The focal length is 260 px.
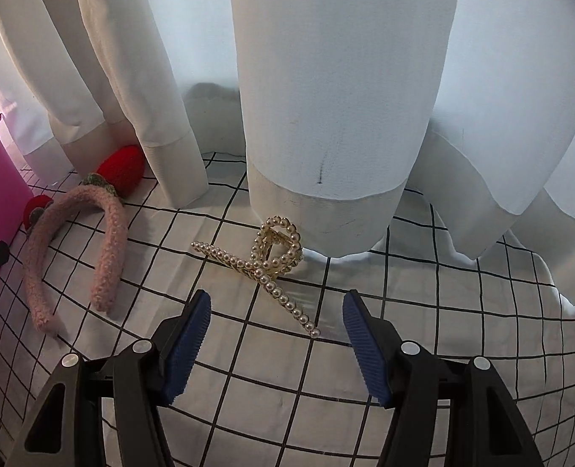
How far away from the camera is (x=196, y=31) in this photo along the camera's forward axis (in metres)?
0.174

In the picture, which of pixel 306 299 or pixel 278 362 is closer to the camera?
pixel 278 362

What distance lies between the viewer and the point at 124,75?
0.127 metres

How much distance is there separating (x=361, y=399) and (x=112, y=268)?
0.202m

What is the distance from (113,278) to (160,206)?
80 mm

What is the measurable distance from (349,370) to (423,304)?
0.233 feet

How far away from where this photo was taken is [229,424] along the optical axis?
0.406 feet

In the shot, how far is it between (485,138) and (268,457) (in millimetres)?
261

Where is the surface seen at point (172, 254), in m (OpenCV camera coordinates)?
(-0.089, 0.016, 0.188)

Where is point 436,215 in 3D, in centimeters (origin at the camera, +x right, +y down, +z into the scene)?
(13.3, -1.6, 20.6)

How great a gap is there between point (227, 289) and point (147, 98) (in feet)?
0.501

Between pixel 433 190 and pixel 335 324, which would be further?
pixel 433 190

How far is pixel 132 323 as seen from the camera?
156 millimetres

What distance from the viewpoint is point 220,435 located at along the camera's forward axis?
0.119 meters

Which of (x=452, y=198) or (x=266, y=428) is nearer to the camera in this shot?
(x=266, y=428)

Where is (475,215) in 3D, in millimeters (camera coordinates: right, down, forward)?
(160, -15, 179)

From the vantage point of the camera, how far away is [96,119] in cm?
22.3

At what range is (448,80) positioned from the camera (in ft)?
0.510

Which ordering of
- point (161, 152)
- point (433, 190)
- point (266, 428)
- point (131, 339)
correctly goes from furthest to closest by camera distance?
point (433, 190)
point (161, 152)
point (131, 339)
point (266, 428)

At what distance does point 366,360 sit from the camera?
0.273 feet

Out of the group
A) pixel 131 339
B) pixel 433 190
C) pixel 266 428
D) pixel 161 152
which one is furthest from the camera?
pixel 433 190

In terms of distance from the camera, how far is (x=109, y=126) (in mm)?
239

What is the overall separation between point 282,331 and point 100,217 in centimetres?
21.2
